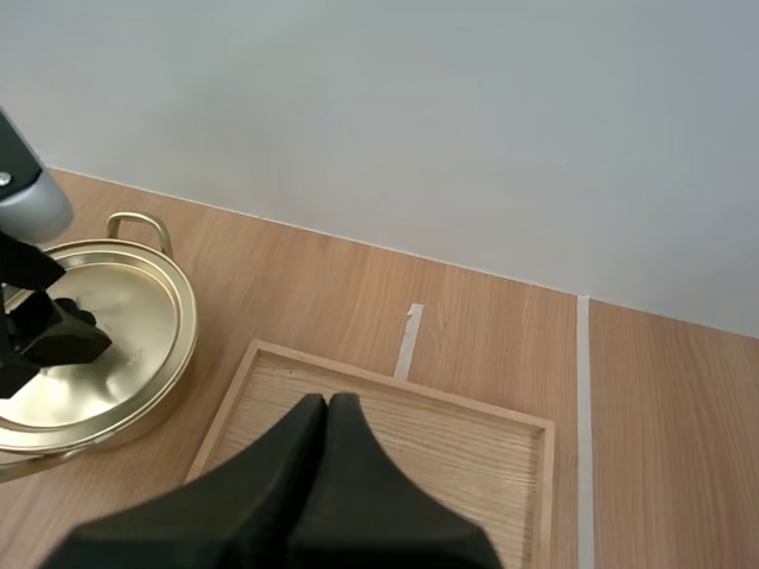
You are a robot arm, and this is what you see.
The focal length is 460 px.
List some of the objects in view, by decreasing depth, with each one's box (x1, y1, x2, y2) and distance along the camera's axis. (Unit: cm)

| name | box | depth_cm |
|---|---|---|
| wooden tray | [187, 341, 555, 569] | 36.2 |
| gold metal pot | [0, 212, 198, 482] | 35.5 |

